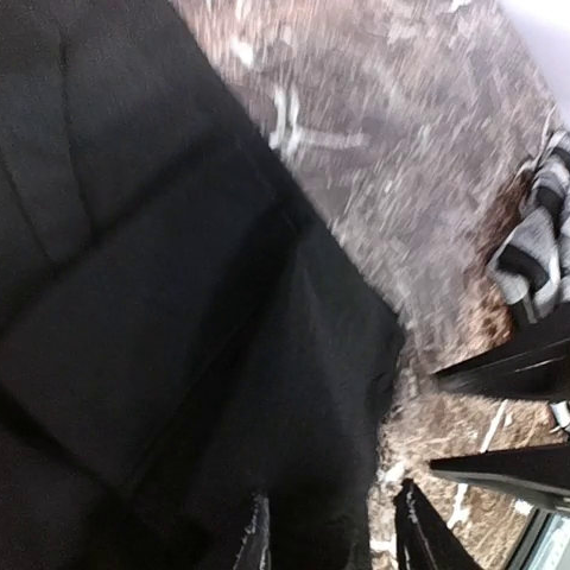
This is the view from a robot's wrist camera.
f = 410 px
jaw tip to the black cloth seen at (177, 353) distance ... 75 millimetres
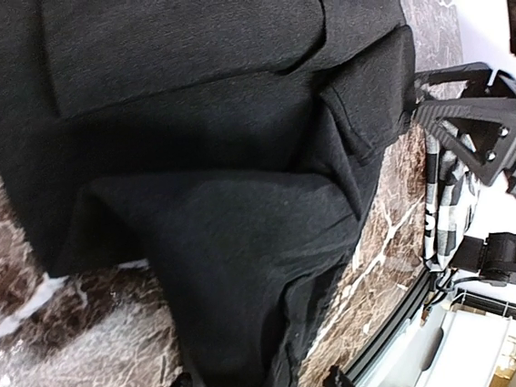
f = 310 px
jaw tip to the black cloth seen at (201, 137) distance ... 95 millimetres
